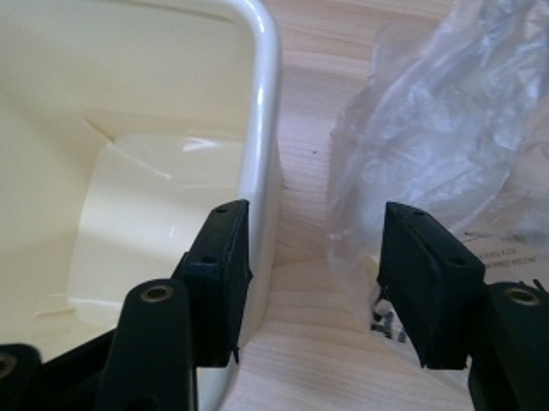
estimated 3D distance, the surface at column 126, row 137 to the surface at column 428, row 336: 26.4 cm
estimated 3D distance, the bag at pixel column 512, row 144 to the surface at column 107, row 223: 25.3 cm
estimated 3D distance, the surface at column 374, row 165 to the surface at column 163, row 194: 17.8 cm
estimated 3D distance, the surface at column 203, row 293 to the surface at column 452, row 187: 9.6 cm
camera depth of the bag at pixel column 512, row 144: 11.6 cm
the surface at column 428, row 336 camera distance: 7.5 cm
